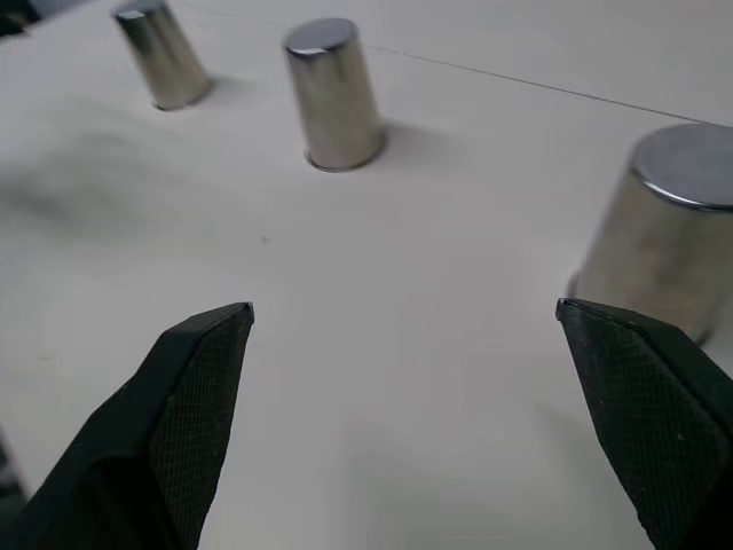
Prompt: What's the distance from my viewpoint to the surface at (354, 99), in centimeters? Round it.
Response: 27

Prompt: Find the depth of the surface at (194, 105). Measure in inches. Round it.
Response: 16

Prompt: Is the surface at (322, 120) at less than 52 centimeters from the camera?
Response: yes

